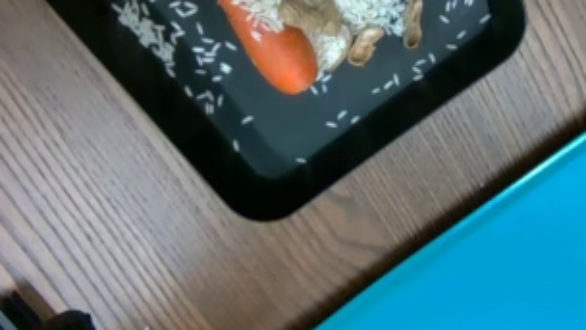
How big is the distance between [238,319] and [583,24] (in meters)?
0.277

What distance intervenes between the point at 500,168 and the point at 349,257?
108 millimetres

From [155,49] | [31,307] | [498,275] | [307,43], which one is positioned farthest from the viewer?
[31,307]

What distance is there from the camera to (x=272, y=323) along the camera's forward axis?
412mm

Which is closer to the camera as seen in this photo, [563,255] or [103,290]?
[563,255]

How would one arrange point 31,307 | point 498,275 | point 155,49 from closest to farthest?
point 155,49
point 498,275
point 31,307

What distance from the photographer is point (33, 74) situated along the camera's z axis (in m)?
0.370

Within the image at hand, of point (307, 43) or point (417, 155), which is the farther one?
point (417, 155)

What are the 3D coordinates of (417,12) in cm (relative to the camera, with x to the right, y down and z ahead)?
(6.8, -8.4, 33.6)

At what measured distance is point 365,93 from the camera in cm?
35.4

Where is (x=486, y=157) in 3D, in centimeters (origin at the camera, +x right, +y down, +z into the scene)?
(11.6, -0.4, 36.5)

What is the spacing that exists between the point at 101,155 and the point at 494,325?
10.38 inches

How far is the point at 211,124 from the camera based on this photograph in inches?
14.48

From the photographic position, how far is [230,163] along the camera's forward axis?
372 millimetres

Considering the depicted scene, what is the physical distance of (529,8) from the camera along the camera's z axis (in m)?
0.334

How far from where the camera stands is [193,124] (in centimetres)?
36.5

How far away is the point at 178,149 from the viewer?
350 millimetres

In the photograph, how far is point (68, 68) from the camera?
0.368 meters

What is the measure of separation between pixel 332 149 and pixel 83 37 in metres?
0.143

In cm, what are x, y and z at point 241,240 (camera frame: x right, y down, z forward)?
(-2.9, 4.5, 39.5)

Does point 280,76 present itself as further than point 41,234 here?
No

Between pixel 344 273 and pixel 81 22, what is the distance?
0.679 ft

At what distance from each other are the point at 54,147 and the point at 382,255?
201 mm
